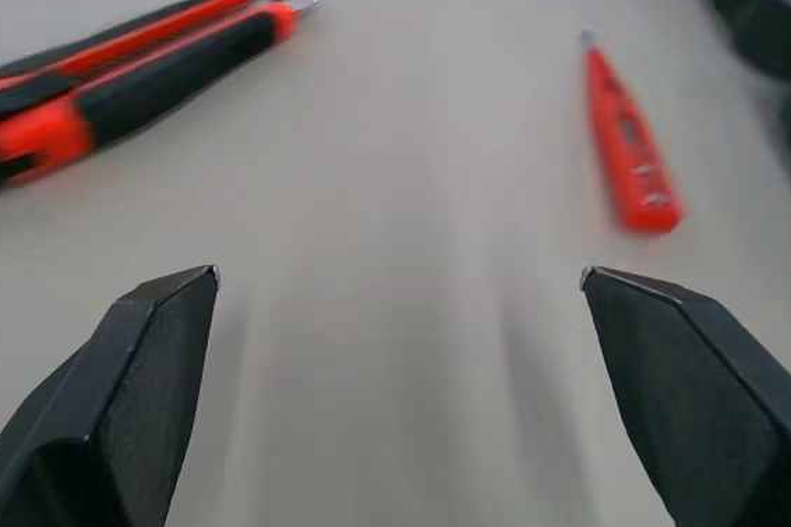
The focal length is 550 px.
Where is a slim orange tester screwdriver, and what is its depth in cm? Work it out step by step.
Pixel: (627, 151)
Opposite edges: (594, 144), (646, 124)
Size in the image = √((646 − 594)² + (144 − 124)²) = 56 px
True size ≈ 1.9 cm
Depth = focal length × true size ÷ size in the image = 550 × 1.9 ÷ 56 = 18.7 cm
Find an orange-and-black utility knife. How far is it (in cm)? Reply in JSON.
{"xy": [95, 88], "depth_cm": 15.8}
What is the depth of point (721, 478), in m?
0.066
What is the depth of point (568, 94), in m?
0.199
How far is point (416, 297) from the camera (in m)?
0.143
